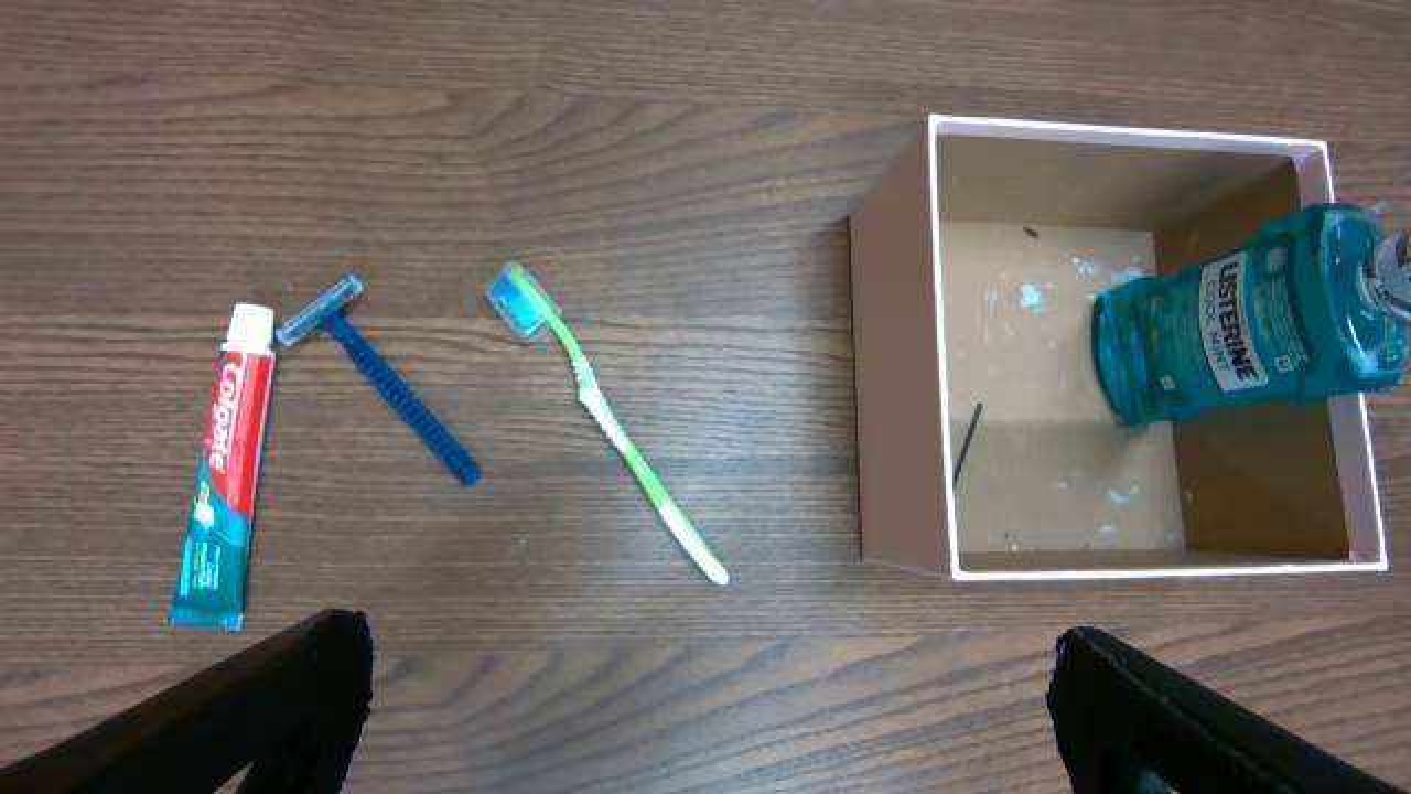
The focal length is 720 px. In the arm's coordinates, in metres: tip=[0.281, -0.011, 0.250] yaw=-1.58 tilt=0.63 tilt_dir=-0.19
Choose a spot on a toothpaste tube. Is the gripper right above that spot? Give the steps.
Toothpaste tube: at (208, 603)
Spot straight below the gripper: (633, 554)
Gap right in the image ≈ -0.187 m
Gap up in the image ≈ -0.023 m
Image right, in the arm's axes = (cos(yaw), sin(yaw)) = (cos(-1.58), sin(-1.58)) = (-0.009, -1.000)
Image up, in the arm's axes = (-sin(yaw), cos(yaw)) = (1.000, -0.009)
Move = gap right × image right + gap up × image up = -0.187 × (-0.009, -1.000) + (-0.023) × (1.000, -0.009) = (-0.021, 0.187) m
Goal = tip + move = (0.281, -0.011) + (-0.021, 0.187) = (0.260, 0.176) m
Length of the move = √((-0.021)² + 0.187²) = 0.188 m
Lined up (within 0.02 m)? 0.188 ≥ 0.02, so no
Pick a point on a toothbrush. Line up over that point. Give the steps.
Toothbrush: at (521, 301)
Spot straight below the gripper: (633, 554)
Gap right in the image ≈ -0.058 m
Gap up in the image ≈ 0.121 m
Image right, in the arm's axes = (cos(yaw), sin(yaw)) = (cos(-1.58), sin(-1.58)) = (-0.009, -1.000)
Image up, in the arm's axes = (-sin(yaw), cos(yaw)) = (1.000, -0.009)
Move = gap right × image right + gap up × image up = -0.058 × (-0.009, -1.000) + 0.121 × (1.000, -0.009) = (0.122, 0.057) m
Goal = tip + move = (0.281, -0.011) + (0.122, 0.057) = (0.403, 0.046) m
Length of the move = √(0.122² + 0.057²) = 0.135 m
Already lined up (within 0.02 m)? 0.135 ≥ 0.02, so no
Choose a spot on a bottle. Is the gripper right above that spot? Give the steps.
Bottle: at (1275, 323)
Spot straight below the gripper: (633, 554)
Gap right in the image ≈ 0.252 m
Gap up in the image ≈ 0.097 m
Image right, in the arm's axes = (cos(yaw), sin(yaw)) = (cos(-1.58), sin(-1.58)) = (-0.009, -1.000)
Image up, in the arm's axes = (-sin(yaw), cos(yaw)) = (1.000, -0.009)
Move = gap right × image right + gap up × image up = 0.252 × (-0.009, -1.000) + 0.097 × (1.000, -0.009) = (0.095, -0.253) m
Goal = tip + move = (0.281, -0.011) + (0.095, -0.253) = (0.376, -0.264) m
Length of the move = √(0.095² + (-0.253)²) = 0.270 m
Lined up (within 0.02 m)? 0.270 ≥ 0.02, so no
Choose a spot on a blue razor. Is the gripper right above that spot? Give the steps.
Blue razor: at (320, 312)
Spot straight below the gripper: (633, 554)
Gap right in the image ≈ -0.149 m
Gap up in the image ≈ 0.110 m
Image right, in the arm's axes = (cos(yaw), sin(yaw)) = (cos(-1.58), sin(-1.58)) = (-0.009, -1.000)
Image up, in the arm's axes = (-sin(yaw), cos(yaw)) = (1.000, -0.009)
Move = gap right × image right + gap up × image up = -0.149 × (-0.009, -1.000) + 0.110 × (1.000, -0.009) = (0.111, 0.148) m
Goal = tip + move = (0.281, -0.011) + (0.111, 0.148) = (0.392, 0.137) m
Length of the move = √(0.111² + 0.148²) = 0.185 m
Lined up (within 0.02 m)? 0.185 ≥ 0.02, so no
